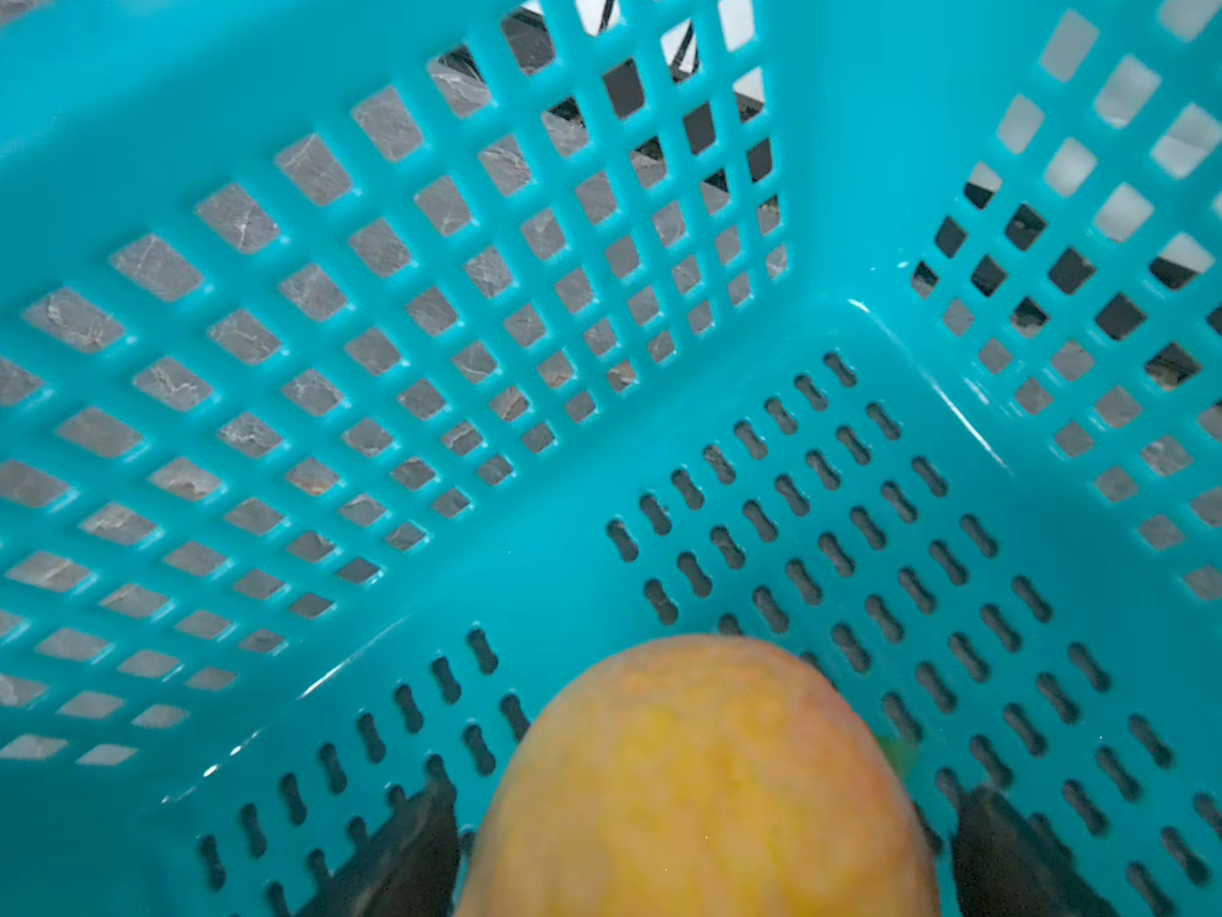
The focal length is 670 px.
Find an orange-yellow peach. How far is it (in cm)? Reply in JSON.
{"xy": [700, 817], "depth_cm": 7.6}
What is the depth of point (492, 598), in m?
0.146
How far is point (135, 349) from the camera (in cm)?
8.4
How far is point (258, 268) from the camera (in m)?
0.086
